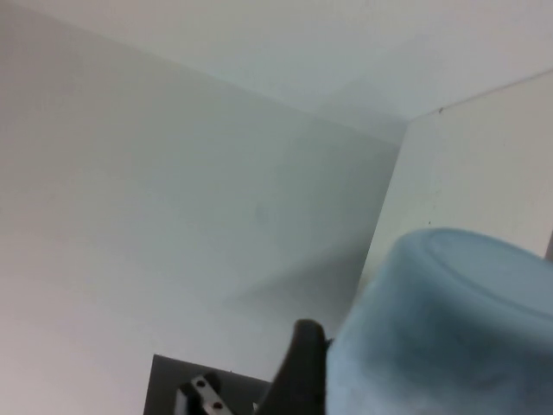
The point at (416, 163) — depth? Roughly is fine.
102 cm

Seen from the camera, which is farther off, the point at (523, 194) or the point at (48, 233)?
the point at (48, 233)

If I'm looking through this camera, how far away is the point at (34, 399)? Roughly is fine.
98 cm

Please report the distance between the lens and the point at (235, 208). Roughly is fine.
106 cm

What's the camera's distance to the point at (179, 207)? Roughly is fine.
103 cm

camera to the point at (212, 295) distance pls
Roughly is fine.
105 cm

